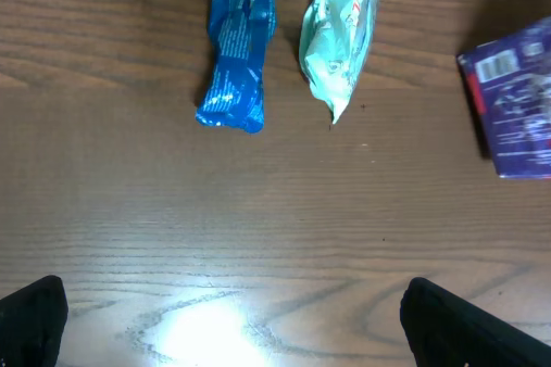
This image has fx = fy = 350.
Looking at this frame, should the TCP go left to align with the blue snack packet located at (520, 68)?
No
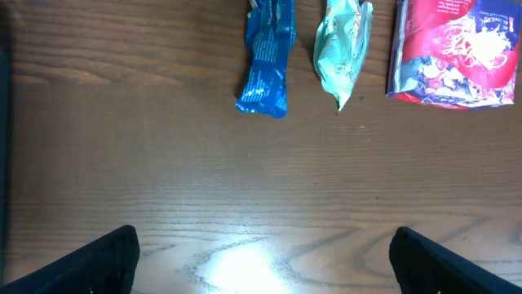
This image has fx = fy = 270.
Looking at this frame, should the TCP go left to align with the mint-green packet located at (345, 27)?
No
